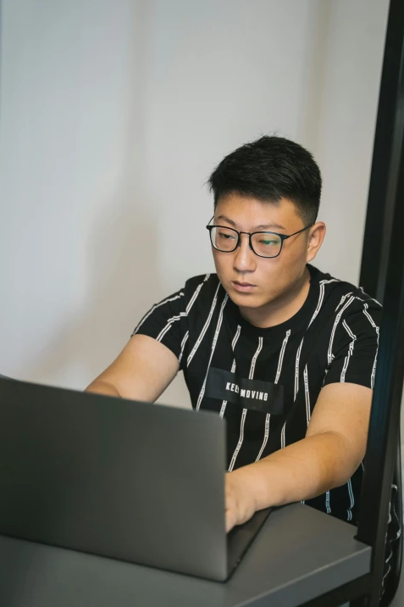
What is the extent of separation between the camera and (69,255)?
6.35ft

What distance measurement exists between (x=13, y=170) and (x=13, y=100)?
0.58ft

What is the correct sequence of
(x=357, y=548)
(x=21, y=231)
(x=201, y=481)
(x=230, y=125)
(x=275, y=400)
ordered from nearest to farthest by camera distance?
1. (x=201, y=481)
2. (x=357, y=548)
3. (x=275, y=400)
4. (x=21, y=231)
5. (x=230, y=125)

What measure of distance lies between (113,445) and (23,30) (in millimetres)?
1333

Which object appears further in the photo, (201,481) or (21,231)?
(21,231)

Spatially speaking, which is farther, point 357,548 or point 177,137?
point 177,137

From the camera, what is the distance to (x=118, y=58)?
1.92 meters

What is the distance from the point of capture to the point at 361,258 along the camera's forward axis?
2368mm

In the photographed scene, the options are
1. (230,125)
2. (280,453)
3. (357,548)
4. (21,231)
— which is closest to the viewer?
(357,548)

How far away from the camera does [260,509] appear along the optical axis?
3.20 feet

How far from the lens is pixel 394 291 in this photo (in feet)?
2.87

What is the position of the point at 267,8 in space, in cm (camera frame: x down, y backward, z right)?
(-92, -219, 20)

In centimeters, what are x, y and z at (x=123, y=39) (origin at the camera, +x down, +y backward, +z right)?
(-72, -191, -22)

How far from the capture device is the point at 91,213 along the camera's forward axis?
6.41 ft

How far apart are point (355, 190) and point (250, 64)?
604 millimetres

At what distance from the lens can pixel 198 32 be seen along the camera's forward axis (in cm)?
206

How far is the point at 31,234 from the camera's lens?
1.86m

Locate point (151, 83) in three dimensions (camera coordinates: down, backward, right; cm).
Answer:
(-63, -199, -14)

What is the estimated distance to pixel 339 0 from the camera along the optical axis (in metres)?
2.35

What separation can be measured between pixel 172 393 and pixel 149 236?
53 cm

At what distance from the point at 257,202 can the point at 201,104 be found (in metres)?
0.75

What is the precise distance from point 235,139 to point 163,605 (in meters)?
1.67

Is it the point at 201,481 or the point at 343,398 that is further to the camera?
the point at 343,398
